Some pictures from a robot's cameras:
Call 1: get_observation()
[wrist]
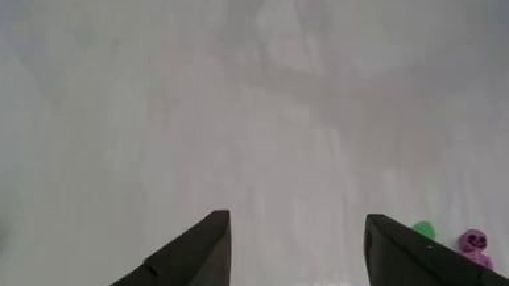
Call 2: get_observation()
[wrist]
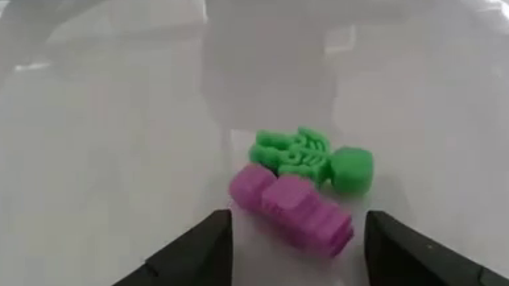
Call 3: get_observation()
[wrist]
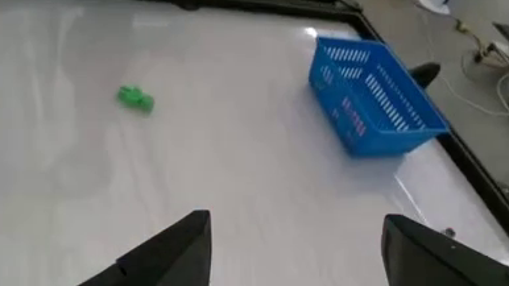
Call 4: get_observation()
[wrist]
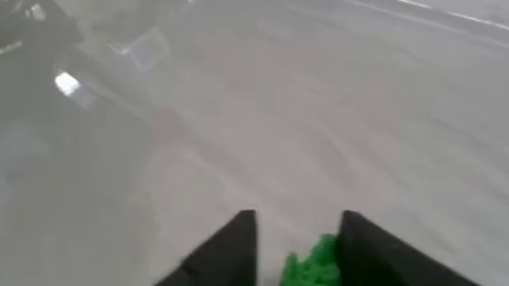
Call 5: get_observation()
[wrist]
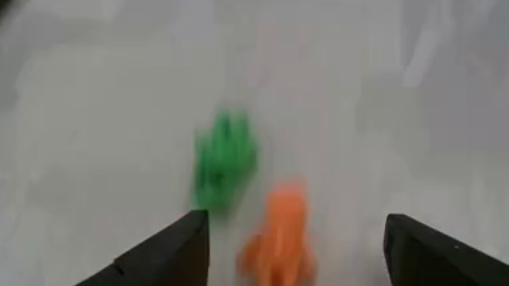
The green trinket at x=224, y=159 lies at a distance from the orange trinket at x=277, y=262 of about 4 centimeters.
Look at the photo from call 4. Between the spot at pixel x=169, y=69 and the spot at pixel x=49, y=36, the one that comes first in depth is the spot at pixel x=169, y=69.
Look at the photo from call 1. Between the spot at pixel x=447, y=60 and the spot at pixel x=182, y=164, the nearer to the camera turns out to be the spot at pixel x=182, y=164.
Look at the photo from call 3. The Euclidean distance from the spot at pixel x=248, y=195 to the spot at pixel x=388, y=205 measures 16 centimeters.
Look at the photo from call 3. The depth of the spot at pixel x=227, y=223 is 37 centimeters.
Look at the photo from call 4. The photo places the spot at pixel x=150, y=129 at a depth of 16 centimeters.
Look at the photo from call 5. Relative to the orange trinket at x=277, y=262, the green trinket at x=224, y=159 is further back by 2 centimeters.
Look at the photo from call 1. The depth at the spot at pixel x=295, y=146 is 27 centimeters.
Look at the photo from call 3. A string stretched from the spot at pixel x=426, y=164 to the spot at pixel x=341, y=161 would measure 13 centimeters.
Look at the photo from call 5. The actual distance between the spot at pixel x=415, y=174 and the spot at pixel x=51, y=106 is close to 14 centimeters.
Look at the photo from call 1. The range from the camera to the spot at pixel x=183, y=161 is 26 centimeters.
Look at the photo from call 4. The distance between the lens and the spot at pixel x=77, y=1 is 25 centimeters.
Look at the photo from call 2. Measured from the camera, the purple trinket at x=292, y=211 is 11 centimeters away.
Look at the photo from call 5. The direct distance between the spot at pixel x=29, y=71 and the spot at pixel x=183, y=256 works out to 14 centimeters.
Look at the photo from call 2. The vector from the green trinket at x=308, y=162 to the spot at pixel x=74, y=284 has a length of 7 centimeters.
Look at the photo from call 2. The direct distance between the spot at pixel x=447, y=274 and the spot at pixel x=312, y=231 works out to 4 centimeters.
